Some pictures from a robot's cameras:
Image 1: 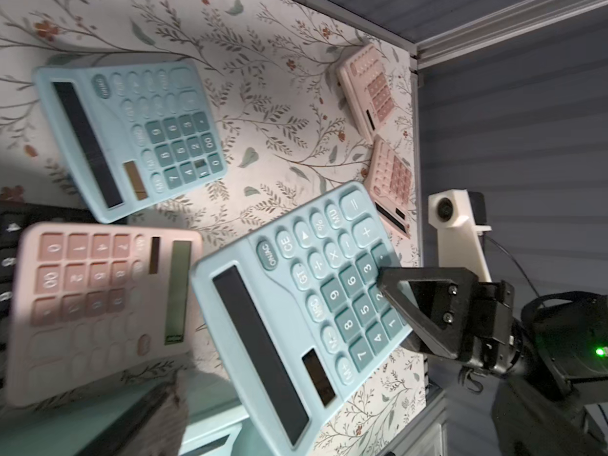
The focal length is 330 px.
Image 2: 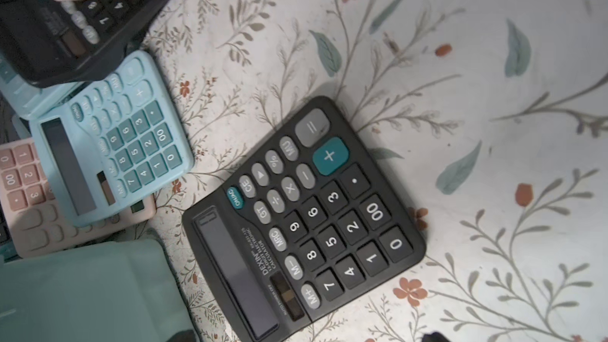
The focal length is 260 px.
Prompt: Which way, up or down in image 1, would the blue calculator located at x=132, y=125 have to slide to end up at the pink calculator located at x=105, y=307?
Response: down

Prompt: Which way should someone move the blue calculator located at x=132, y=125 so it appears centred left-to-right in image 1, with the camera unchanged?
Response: right

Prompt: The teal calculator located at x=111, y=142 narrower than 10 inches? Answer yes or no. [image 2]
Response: yes

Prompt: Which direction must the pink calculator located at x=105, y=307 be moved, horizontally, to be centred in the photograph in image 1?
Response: right

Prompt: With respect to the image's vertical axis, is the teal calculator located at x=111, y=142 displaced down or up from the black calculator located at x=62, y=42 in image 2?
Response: down

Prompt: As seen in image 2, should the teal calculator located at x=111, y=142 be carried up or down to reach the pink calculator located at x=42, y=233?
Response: down

